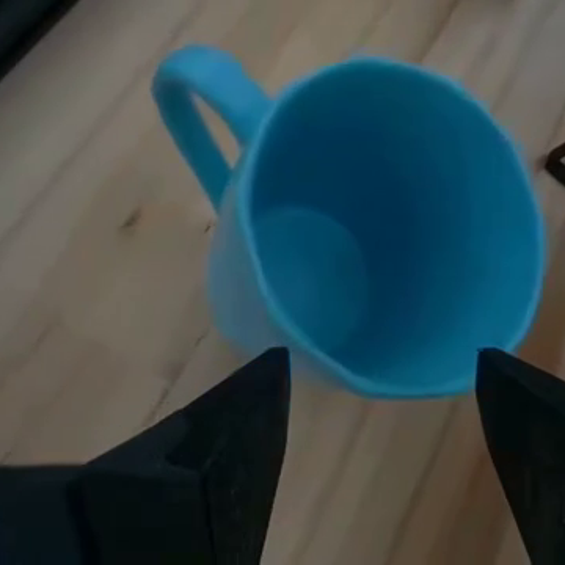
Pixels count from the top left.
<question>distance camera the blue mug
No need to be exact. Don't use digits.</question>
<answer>twenty centimetres</answer>
